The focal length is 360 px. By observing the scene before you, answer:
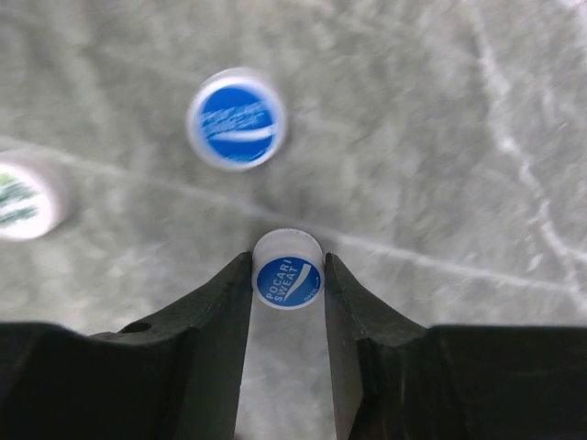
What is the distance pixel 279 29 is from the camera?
11.4 centimetres

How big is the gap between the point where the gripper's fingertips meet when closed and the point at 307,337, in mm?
52

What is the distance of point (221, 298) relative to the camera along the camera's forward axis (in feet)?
0.31

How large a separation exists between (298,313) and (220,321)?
8.3cm

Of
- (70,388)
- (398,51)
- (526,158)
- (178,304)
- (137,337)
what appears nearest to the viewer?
(70,388)

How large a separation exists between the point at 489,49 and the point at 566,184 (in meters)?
0.07

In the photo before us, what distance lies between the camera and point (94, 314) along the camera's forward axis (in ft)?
0.52

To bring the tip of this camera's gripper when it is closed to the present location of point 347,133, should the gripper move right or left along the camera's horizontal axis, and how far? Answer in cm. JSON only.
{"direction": "right", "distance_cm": 2.2}

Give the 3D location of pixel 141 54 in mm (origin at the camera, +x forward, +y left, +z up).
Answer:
(113, 50, 52)

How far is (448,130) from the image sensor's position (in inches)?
5.32

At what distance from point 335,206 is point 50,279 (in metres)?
0.12

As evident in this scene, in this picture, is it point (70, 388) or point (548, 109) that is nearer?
point (70, 388)

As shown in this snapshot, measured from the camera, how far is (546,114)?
136 millimetres

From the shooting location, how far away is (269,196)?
14.1 centimetres

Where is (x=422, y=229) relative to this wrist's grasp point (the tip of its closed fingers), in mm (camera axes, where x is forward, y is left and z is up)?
(6, -58, 13)

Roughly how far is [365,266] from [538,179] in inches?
3.19

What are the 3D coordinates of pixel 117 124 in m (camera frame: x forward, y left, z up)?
(0.122, 0.062, 0.032)

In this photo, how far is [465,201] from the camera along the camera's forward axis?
151 mm

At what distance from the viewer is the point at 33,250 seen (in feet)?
0.47

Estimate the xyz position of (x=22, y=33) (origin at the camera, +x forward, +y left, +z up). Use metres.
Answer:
(0.107, 0.083, 0.055)

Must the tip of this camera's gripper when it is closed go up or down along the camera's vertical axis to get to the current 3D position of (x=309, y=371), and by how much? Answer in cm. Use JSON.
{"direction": "down", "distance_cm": 6.3}

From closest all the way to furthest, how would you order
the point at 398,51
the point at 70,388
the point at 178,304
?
1. the point at 70,388
2. the point at 178,304
3. the point at 398,51

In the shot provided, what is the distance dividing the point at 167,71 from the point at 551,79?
13.5 centimetres

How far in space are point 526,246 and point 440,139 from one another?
0.238 ft

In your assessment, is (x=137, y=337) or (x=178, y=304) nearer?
(x=137, y=337)

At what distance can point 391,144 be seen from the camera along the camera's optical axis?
0.14m

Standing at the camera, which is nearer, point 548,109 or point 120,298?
point 548,109
